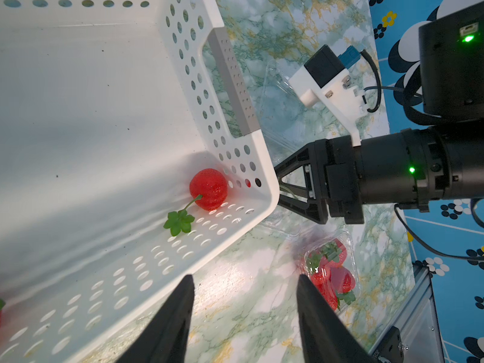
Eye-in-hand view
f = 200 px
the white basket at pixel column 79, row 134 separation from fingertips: 18 cm
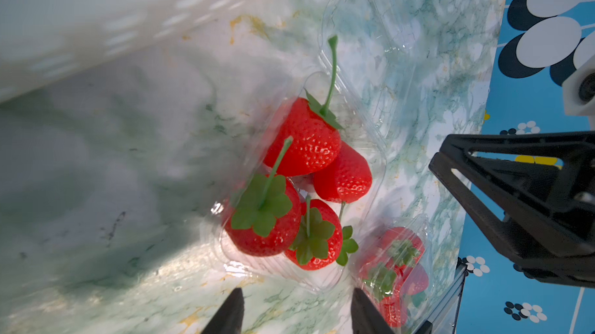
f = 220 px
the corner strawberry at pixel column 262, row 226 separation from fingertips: 3 cm
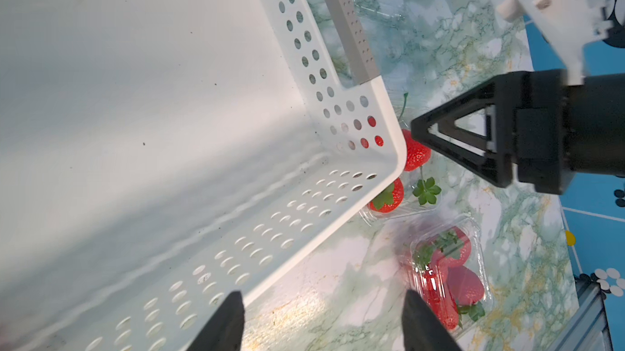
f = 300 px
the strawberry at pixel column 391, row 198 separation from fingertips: 20 cm
